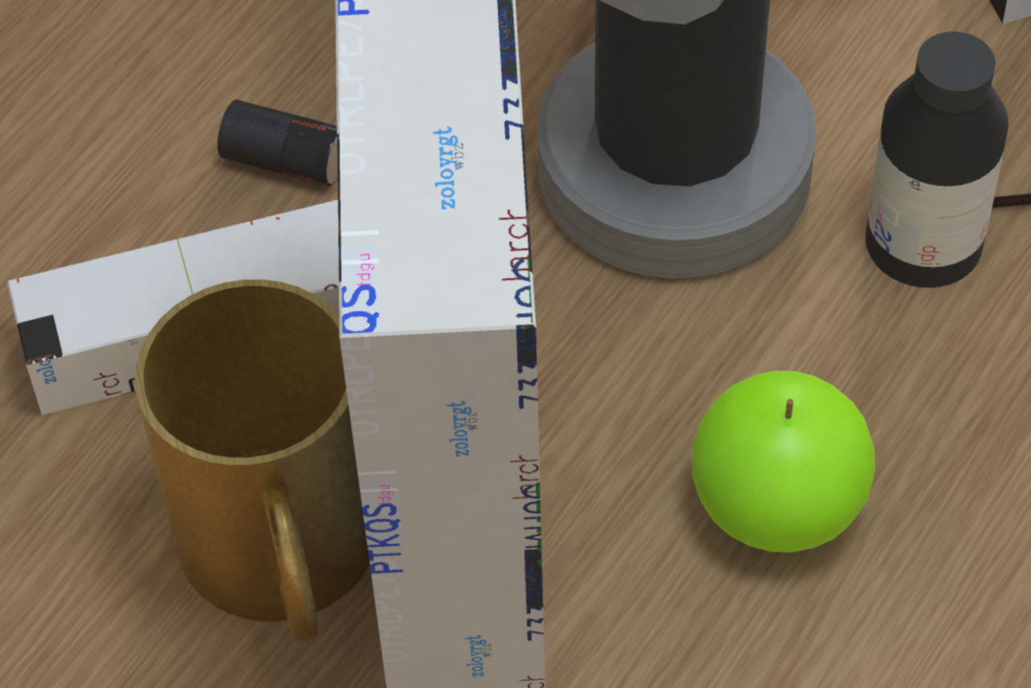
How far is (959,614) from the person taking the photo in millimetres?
1016

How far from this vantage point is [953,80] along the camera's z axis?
101.4 centimetres

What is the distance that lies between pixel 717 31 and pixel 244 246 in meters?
0.212

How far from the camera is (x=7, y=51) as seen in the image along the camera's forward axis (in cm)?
118.5

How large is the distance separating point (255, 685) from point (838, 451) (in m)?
0.237

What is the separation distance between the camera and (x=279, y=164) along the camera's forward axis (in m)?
1.127

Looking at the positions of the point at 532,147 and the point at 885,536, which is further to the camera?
the point at 532,147

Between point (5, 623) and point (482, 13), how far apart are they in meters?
0.359

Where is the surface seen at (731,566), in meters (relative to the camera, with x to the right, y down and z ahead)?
(0.084, 0.086, 1.029)

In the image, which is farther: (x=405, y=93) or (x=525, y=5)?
(x=525, y=5)

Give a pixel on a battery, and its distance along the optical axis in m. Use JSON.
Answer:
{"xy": [279, 142], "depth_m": 1.123}

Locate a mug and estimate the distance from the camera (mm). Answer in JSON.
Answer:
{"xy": [250, 403], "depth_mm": 1031}

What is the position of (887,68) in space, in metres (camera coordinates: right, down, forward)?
(0.164, -0.122, 1.169)

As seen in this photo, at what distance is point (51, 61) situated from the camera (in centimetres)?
118.1

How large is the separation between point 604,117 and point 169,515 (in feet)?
0.805

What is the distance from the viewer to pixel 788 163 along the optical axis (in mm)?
1096

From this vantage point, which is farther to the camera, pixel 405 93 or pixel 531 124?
pixel 531 124

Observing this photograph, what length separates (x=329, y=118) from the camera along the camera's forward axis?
3.803 feet

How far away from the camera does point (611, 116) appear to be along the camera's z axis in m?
1.077
